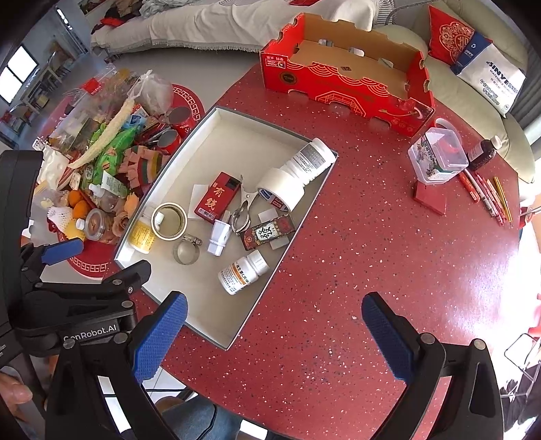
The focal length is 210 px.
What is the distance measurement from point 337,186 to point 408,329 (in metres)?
0.24

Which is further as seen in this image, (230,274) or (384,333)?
(230,274)

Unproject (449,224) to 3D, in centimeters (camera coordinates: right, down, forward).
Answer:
(30.1, 0.3, 26.2)

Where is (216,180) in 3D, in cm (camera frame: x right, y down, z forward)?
(-7.3, -5.3, 27.7)

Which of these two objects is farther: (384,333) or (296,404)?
(296,404)

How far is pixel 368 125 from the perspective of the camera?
1.032ft

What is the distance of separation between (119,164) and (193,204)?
0.39 meters

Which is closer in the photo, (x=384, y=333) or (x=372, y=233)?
(x=384, y=333)

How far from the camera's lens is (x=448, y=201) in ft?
0.89

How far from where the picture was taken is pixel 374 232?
26.9cm

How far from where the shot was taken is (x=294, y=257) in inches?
10.55

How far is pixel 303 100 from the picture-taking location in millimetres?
335

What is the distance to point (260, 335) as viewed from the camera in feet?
0.80

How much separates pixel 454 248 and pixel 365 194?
0.625 feet

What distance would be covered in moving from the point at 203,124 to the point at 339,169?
220 millimetres

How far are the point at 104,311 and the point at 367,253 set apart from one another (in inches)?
11.38

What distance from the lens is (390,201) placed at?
0.916 feet

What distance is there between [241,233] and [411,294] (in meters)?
0.26

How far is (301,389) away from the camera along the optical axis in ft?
0.72

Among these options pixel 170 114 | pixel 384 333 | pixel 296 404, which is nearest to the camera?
pixel 384 333

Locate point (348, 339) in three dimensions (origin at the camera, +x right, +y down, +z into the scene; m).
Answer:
(0.104, 0.157, 0.235)

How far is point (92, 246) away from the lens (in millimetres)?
495

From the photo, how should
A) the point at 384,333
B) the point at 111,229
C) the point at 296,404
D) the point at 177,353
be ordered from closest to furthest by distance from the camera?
1. the point at 384,333
2. the point at 296,404
3. the point at 177,353
4. the point at 111,229
